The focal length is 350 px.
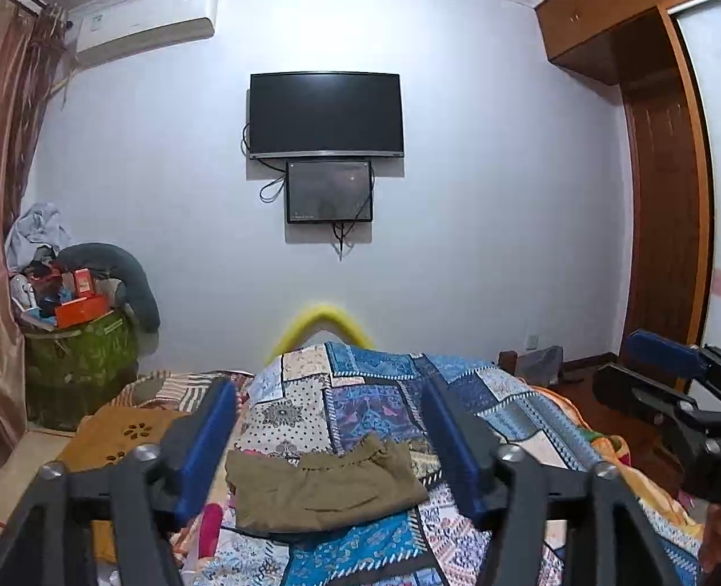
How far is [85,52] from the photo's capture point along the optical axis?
1.14 m

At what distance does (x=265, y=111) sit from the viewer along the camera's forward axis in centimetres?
144.8

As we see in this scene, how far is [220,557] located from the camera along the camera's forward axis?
1.215 ft

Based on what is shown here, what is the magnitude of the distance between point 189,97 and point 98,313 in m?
1.15

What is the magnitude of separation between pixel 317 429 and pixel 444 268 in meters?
1.24

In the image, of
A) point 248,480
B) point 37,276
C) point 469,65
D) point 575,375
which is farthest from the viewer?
point 575,375

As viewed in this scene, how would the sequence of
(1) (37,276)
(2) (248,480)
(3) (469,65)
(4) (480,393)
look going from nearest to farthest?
(2) (248,480), (4) (480,393), (1) (37,276), (3) (469,65)

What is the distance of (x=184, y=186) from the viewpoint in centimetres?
150.6

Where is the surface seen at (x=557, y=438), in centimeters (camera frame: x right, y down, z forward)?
(42.8, 30.6, 61.8)

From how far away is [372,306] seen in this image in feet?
5.81

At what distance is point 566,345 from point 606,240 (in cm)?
77.8

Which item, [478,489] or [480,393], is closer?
[478,489]

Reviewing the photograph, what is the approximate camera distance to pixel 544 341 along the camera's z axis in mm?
2023

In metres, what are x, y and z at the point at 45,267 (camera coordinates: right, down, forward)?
(-1.572, -0.129, 1.230)

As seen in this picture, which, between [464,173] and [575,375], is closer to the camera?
[464,173]

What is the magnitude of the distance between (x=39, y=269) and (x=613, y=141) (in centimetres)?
363.8

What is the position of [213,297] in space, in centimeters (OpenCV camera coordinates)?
(-71.9, 2.0, 162.4)

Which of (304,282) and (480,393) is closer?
(480,393)

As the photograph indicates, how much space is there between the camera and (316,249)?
1.67 m

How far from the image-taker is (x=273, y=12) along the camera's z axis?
1391 millimetres

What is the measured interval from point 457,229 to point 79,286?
1.84 metres

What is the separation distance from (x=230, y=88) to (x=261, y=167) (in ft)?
1.52

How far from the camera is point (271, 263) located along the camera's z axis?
5.407 ft
